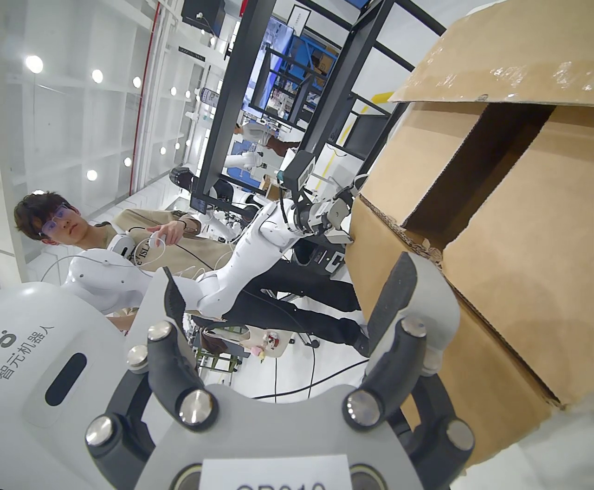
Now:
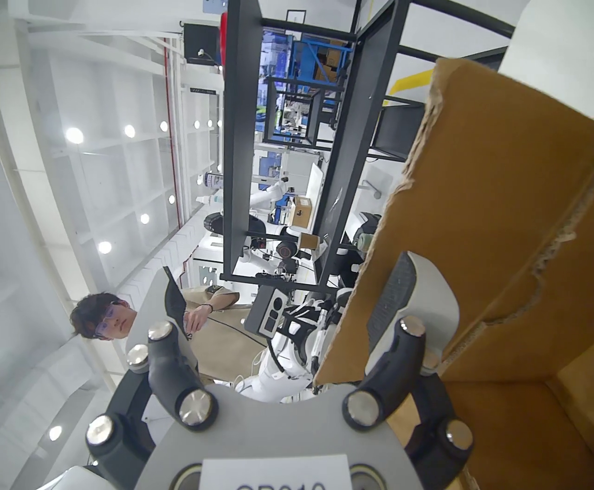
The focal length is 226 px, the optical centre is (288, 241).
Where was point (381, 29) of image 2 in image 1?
[368, 23]
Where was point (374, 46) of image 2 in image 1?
[361, 37]
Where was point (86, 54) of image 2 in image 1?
out of view
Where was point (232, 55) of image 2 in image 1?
[253, 1]
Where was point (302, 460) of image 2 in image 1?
on the gripper
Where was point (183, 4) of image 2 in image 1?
out of view
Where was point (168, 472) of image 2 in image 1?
on the gripper
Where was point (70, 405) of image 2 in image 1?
out of view
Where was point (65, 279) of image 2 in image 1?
out of view
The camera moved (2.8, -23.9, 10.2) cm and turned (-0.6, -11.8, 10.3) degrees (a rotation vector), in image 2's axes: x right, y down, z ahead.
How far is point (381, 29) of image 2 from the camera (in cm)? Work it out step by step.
Same point in image 1: (368, 23)
Lens distortion: too large to triangulate
Depth by eye: about 47.3 cm
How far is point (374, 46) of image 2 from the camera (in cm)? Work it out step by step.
Same point in image 1: (361, 37)
Lens distortion: too large to triangulate
Depth by eye: about 50.3 cm
